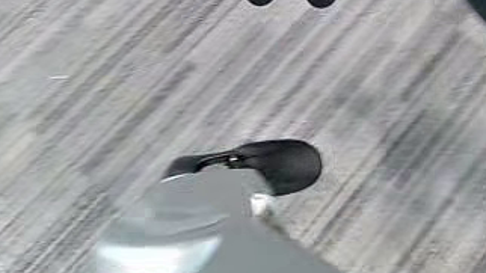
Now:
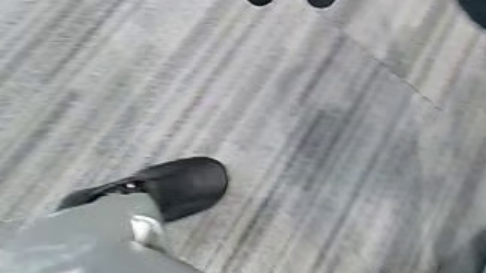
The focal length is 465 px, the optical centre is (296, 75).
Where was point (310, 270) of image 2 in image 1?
[392, 269]
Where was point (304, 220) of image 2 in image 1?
[392, 218]
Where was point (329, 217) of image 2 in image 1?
[418, 220]
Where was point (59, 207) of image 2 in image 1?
[169, 169]
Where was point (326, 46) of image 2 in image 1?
[435, 43]
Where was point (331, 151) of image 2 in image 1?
[428, 153]
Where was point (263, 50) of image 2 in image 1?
[370, 42]
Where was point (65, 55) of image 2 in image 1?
[186, 28]
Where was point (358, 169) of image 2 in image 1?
[454, 175]
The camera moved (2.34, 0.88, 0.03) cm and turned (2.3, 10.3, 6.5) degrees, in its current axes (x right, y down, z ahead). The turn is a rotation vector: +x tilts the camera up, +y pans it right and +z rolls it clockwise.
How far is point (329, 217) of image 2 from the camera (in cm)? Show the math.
In image 1: (418, 220)
Lens distortion: small
Corrected for the turn = (418, 220) rotated by (-2.3, -10.3, -6.5) degrees = (349, 226)
Disparity in x = 349 − 329 = 20 px
Pixels from centre = 349 − 296 = 53 px
Depth = (focal length × move right − pixels from centre × move ahead) ÷ disparity = (465 × 2.34 − 53 × 0.03) ÷ 20 = (1088.1 − 1.59) ÷ 20 = 1086.51 ÷ 20 = 54.3 cm
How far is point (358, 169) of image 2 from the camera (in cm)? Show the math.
In image 1: (454, 175)
Lens distortion: small
Corrected for the turn = (454, 175) rotated by (-2.3, -10.3, -6.5) degrees = (377, 176)
Disparity in x = 377 − 358 = 19 px
Pixels from centre = 377 − 296 = 81 px
Depth = (focal length × move right − pixels from centre × move ahead) ÷ disparity = (465 × 2.34 − 81 × 0.03) ÷ 19 = (1088.1 − 2.43) ÷ 19 = 1085.67 ÷ 19 = 57.1 cm
